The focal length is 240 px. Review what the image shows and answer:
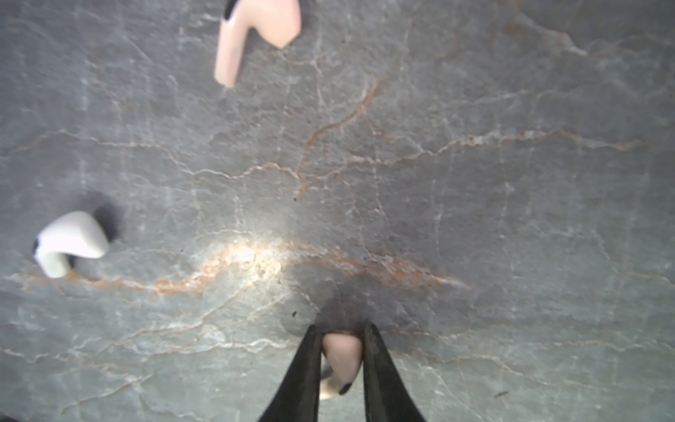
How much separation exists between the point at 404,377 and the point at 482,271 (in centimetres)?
5.3

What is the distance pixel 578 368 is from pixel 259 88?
0.520ft

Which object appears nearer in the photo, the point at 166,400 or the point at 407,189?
the point at 407,189

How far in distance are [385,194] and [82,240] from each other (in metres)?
0.10

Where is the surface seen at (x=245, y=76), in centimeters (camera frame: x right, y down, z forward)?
(-3.1, -3.8, 7.6)

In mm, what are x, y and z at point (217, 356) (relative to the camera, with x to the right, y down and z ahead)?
(-53, 62, 102)

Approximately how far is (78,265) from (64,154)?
0.135 ft

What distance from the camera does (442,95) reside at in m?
0.07

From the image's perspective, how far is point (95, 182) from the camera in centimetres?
8.6

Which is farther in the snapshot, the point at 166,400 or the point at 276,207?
the point at 166,400

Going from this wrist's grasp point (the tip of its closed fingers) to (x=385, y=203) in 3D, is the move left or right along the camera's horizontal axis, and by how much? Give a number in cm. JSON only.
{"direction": "right", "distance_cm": 1.7}

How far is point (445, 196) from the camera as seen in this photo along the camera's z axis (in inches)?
3.25

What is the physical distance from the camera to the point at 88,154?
84 millimetres

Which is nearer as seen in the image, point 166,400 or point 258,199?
point 258,199

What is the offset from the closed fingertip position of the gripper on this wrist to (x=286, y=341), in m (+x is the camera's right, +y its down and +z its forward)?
(-0.022, 0.004, 0.004)

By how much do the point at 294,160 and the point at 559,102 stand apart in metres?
0.09

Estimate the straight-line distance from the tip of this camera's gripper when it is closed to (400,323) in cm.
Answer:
2.5

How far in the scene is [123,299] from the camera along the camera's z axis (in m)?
0.10

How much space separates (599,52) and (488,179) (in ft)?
0.15

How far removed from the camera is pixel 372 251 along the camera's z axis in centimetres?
8.8

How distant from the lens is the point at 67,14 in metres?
0.07

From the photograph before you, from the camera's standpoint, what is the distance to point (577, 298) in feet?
0.29

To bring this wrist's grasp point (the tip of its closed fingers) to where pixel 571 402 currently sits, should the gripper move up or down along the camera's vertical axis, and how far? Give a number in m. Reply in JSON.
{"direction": "down", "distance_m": 0.029}

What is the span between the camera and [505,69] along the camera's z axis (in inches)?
2.88

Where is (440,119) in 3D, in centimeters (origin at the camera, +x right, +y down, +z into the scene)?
(3.2, -2.5, 7.7)
